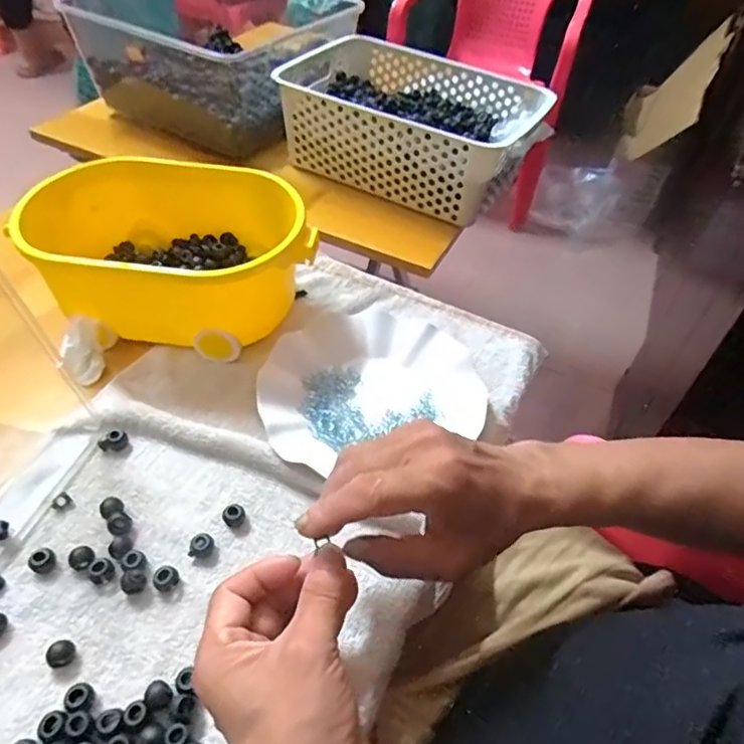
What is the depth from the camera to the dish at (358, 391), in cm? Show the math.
Edges: (258, 414), (472, 358)
Actual span across the line of sight ~ 18.5 cm
Span in the image = sqrt((472 - 258)**2 + (414 - 358)**2) = 221 px
Focal length ~ 570 px
Depth = focal length * actual span / span in the image = 570 * 18.5 / 221 = 47.7 cm
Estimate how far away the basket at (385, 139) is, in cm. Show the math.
Edges: (272, 71), (531, 147)
Actual span across the line of sight ~ 34.3 cm
Span in the image = sqrt((531 - 272)**2 + (147 - 71)**2) = 270 px
Depth = focal length * actual span / span in the image = 570 * 34.3 / 270 = 72.4 cm
